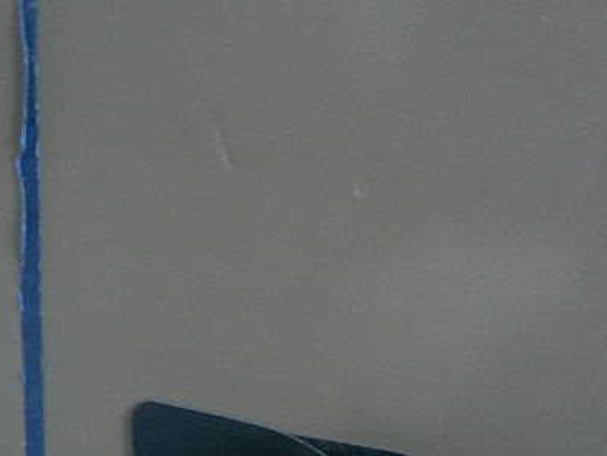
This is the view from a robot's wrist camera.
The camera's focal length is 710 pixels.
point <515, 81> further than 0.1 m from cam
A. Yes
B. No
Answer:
A
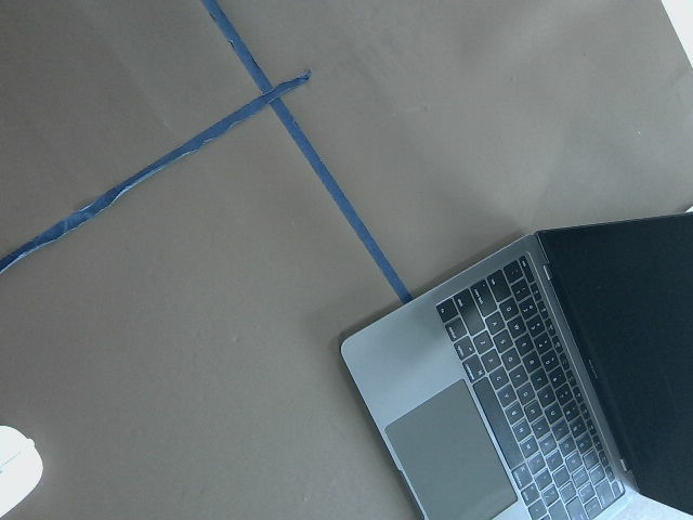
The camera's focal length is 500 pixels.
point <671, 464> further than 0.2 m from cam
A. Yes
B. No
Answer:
A
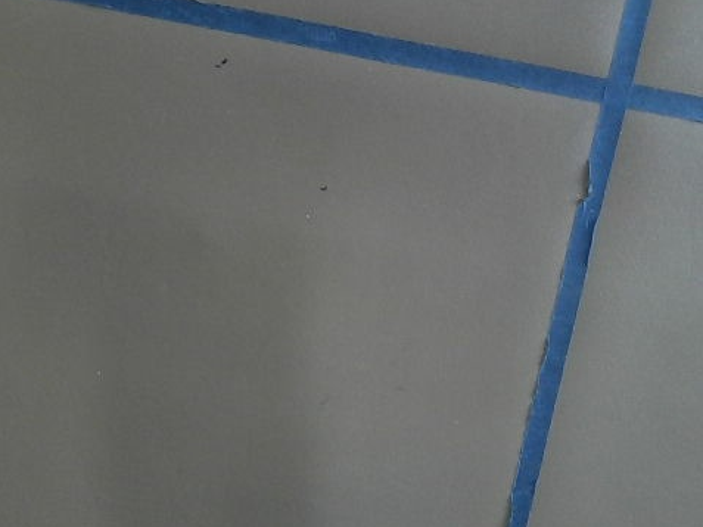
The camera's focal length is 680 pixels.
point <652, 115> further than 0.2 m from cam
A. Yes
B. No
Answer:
A
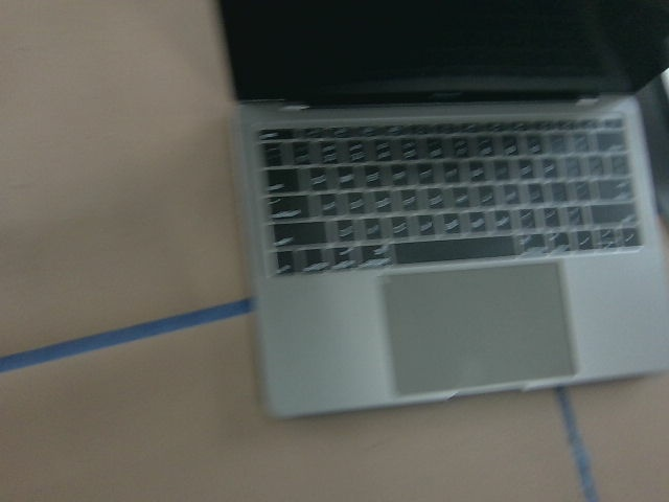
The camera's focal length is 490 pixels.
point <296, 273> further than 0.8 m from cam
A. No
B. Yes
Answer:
A
